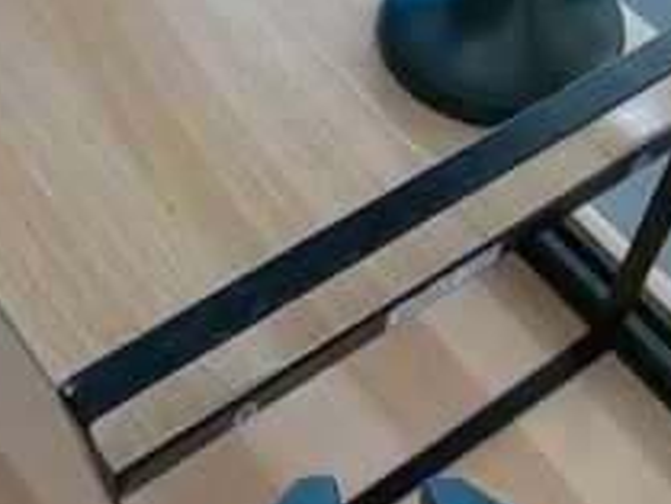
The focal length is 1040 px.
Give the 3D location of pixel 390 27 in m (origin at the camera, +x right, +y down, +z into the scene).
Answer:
(0.015, -0.062, 0.299)

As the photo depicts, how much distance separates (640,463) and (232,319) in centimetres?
23.4

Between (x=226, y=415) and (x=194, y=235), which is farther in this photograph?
(x=194, y=235)

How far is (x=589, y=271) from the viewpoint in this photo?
0.421 meters

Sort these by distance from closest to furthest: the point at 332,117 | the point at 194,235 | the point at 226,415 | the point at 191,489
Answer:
the point at 226,415 → the point at 194,235 → the point at 332,117 → the point at 191,489

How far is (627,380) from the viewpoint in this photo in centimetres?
41.1

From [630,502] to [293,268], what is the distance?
0.721 ft

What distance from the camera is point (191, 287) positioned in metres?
0.253

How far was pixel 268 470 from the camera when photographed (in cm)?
38.3

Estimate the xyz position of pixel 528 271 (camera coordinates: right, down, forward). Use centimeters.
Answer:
(8.0, 0.9, 44.0)

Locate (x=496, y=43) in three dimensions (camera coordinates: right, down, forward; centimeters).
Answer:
(4.2, -5.4, 28.4)

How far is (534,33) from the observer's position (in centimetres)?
28.4

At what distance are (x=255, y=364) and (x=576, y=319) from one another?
217mm

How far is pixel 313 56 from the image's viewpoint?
0.983 feet

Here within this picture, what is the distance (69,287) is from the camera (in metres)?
0.252

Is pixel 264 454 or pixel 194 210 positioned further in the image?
pixel 264 454

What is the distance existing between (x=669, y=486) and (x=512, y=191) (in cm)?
17.1

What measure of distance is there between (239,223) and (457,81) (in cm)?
7.1

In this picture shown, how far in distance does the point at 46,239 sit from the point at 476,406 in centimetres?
20.0

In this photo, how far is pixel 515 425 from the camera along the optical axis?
399 millimetres

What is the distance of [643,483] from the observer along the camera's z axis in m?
0.386

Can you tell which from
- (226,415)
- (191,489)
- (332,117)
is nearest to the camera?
(226,415)
